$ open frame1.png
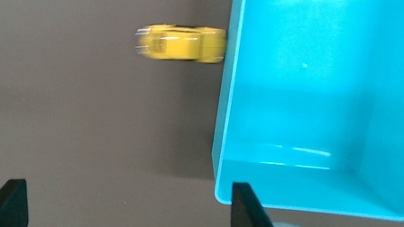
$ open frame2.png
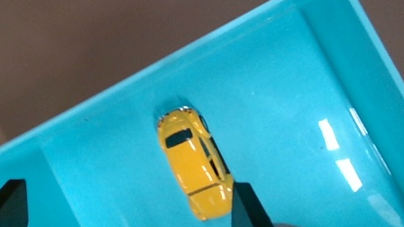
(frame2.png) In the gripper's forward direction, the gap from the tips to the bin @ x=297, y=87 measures 15 centimeters.
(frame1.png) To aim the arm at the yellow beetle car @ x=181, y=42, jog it 5 centimeters to the right and 5 centimeters up.
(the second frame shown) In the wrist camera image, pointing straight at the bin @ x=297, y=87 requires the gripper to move up.
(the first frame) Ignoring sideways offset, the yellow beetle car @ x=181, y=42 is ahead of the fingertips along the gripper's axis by 30 centimeters.
